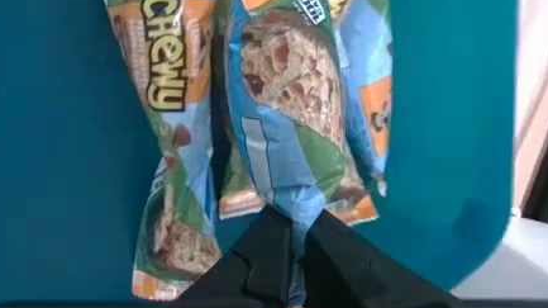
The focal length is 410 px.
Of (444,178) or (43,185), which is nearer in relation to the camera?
(43,185)

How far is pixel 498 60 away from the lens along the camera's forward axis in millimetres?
159

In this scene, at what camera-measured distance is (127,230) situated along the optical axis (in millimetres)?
166

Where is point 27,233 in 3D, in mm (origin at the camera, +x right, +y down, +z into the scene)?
(-90, 29, 145)

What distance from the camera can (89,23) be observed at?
13.5cm

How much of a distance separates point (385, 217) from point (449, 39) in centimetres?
9.0

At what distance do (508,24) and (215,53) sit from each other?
0.346 ft

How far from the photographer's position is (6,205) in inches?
5.48

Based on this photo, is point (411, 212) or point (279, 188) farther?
point (411, 212)

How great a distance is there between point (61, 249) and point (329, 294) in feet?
0.399

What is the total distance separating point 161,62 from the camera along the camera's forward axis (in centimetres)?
12.3

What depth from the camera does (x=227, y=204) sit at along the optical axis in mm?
164

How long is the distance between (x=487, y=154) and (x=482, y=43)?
0.162 feet

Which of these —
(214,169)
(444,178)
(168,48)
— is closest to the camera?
(168,48)

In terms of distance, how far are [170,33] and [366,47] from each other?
0.083m

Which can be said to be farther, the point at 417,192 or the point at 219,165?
the point at 417,192

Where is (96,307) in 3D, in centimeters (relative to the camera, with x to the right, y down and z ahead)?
(-1.5, 1.3, 3.4)

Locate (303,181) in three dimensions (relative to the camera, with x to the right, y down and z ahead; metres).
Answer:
(0.006, 0.006, 0.091)

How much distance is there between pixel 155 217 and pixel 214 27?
0.072m

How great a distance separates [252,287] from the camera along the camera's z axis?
0.061 meters

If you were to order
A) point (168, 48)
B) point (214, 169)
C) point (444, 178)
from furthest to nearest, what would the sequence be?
1. point (444, 178)
2. point (214, 169)
3. point (168, 48)

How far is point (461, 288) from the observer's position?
0.734ft

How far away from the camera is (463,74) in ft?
0.559
